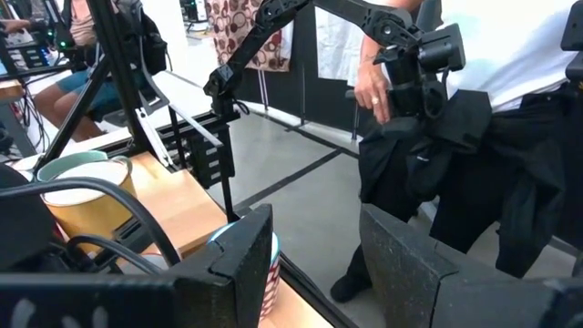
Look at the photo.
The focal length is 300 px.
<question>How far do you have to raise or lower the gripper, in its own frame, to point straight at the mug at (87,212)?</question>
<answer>Down: 10.5 cm.</answer>
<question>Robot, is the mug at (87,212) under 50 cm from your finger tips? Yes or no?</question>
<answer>Yes.</answer>
